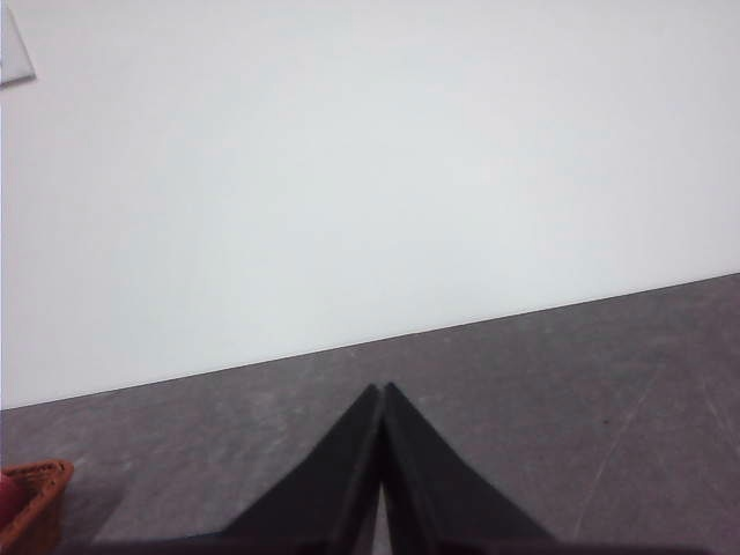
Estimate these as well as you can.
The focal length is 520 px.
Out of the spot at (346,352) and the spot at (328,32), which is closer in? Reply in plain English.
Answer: The spot at (328,32) is the nearer one.
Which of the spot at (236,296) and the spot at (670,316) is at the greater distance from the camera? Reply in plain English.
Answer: The spot at (236,296).
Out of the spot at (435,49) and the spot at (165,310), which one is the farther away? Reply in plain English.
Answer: The spot at (165,310) lies farther out.
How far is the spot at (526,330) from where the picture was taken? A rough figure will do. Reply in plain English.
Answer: About 28 inches.
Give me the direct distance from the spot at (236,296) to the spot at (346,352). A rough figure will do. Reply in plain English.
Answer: I'd say 7 inches.
